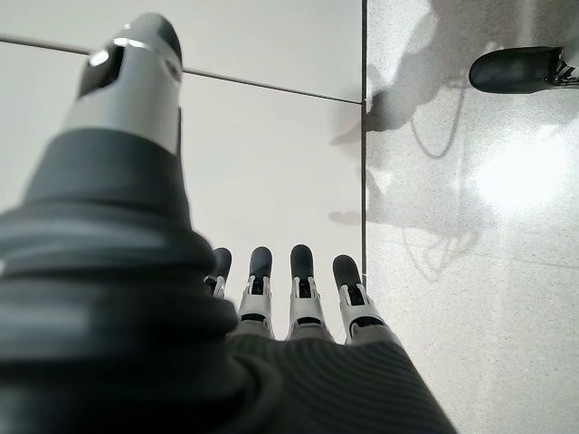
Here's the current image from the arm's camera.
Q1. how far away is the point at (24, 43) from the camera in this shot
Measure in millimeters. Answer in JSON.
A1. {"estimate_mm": 145}

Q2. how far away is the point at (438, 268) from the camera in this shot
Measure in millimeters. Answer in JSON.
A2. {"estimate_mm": 612}

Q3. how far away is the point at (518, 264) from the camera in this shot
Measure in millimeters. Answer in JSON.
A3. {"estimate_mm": 546}

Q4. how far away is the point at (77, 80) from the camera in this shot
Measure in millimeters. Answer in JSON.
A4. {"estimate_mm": 162}

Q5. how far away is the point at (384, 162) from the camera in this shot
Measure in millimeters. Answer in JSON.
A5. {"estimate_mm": 621}

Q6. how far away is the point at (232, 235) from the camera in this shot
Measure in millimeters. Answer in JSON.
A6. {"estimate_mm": 265}

